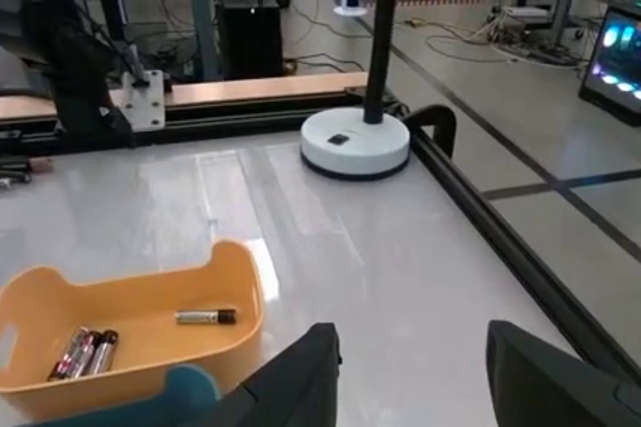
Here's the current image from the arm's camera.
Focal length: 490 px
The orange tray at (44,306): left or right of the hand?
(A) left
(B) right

A

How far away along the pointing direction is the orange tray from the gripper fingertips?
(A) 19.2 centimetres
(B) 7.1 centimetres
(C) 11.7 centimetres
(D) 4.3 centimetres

A

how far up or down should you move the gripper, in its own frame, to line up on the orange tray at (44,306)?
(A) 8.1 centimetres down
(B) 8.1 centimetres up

A

